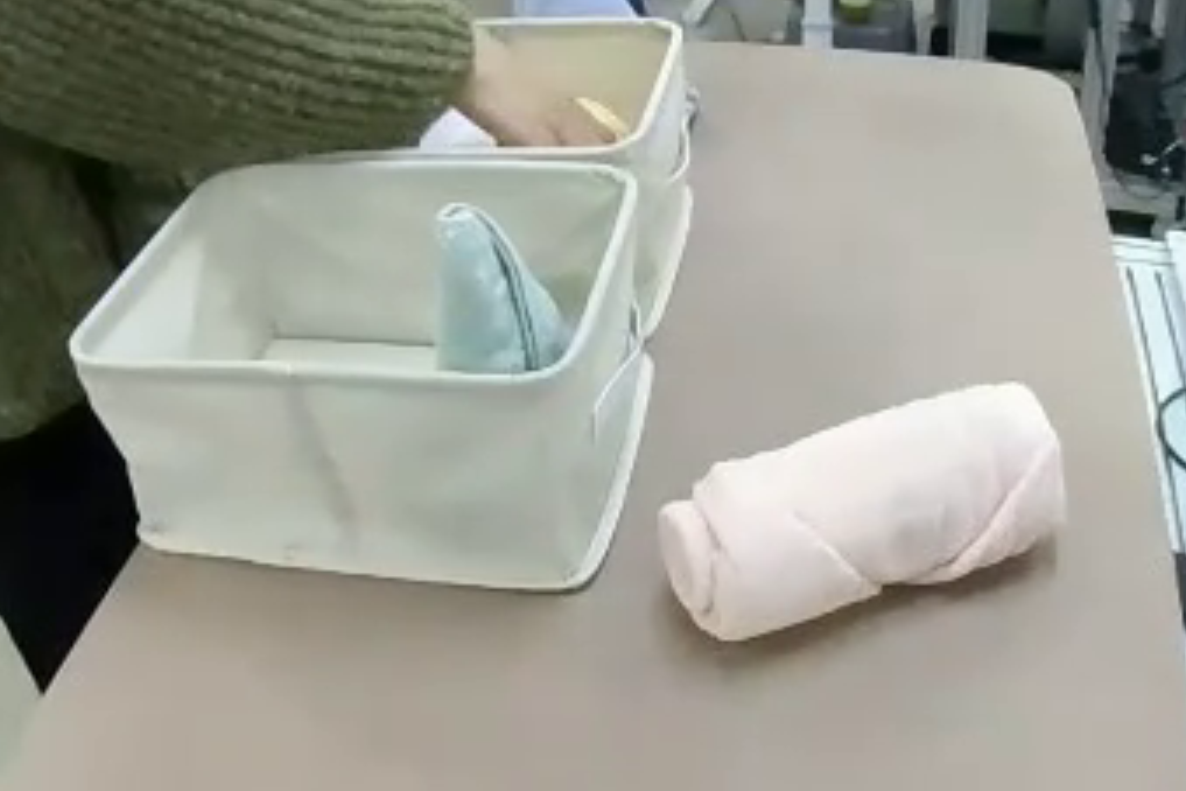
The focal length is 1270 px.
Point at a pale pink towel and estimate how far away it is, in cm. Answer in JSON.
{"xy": [932, 491], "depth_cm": 61.2}
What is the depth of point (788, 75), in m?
1.111
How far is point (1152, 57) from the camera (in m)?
2.603
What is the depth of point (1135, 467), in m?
0.706
